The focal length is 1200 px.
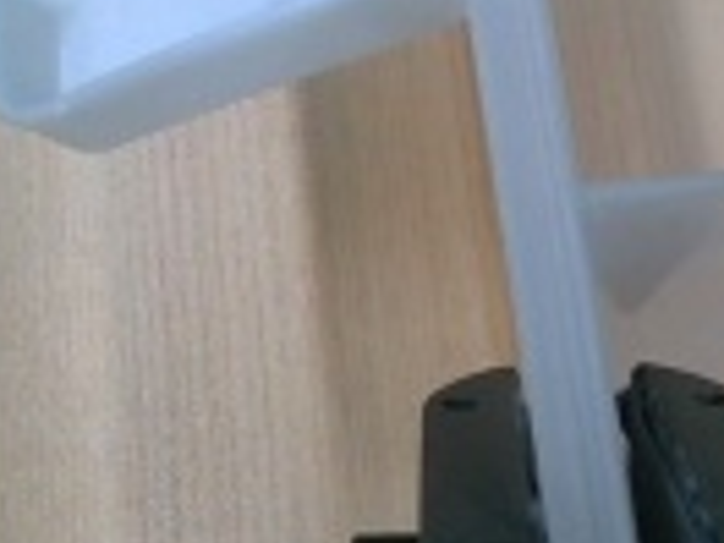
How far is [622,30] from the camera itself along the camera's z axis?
183 millimetres

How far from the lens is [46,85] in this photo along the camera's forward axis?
0.113m

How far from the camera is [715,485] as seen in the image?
0.229 feet

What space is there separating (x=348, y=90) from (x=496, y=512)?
12.4cm

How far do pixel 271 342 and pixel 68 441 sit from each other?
0.032 metres

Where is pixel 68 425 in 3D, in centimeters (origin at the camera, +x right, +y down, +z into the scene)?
(-4.2, 2.2, 17.5)

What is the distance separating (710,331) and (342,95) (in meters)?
0.066

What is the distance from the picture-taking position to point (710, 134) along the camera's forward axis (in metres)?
0.177

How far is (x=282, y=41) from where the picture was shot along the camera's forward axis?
0.103 m

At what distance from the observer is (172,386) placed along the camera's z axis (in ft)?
0.576

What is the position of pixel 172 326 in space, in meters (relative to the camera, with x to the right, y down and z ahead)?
(-0.027, 0.008, 0.178)

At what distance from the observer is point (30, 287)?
0.182m

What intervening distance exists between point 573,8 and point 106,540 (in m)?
0.105

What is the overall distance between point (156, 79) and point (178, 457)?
0.255ft

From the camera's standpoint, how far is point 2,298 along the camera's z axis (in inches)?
7.16

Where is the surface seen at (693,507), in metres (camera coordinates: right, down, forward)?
(0.020, 0.014, 0.068)

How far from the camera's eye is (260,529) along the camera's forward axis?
6.62 inches
